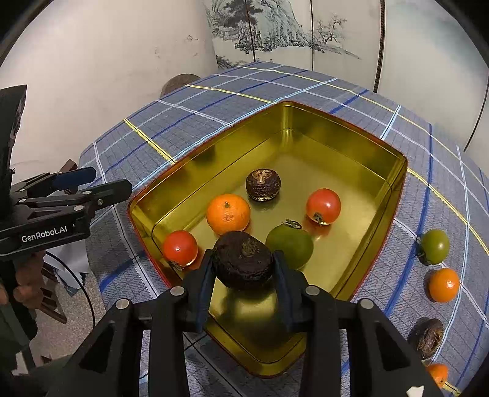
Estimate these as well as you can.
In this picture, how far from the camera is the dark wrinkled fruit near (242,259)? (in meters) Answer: The camera is 0.10 m from the dark wrinkled fruit near (242,259).
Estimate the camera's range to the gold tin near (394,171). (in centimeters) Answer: Roughly 16 cm.
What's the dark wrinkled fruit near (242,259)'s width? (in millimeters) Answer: Around 35 mm, I'd say.
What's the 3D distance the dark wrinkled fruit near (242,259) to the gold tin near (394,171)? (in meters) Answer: My estimate is 0.20 m.
